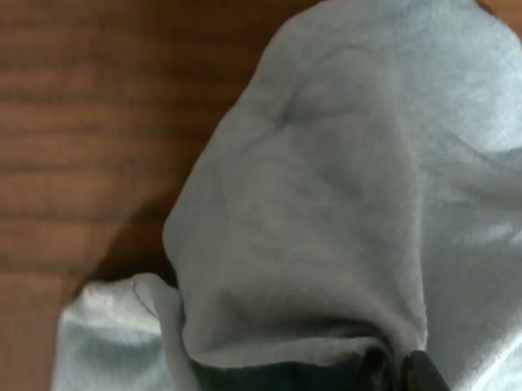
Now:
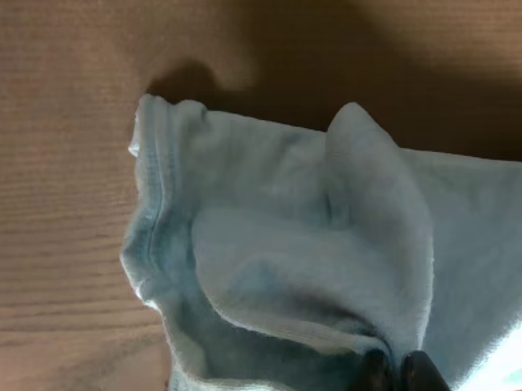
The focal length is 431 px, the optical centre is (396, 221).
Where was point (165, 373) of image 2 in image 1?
out of view
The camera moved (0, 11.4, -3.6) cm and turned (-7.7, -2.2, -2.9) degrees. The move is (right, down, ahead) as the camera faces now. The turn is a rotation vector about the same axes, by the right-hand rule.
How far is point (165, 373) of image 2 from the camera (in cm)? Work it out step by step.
In image 1: out of view, so can't triangulate
Depth ~ 24.4 cm
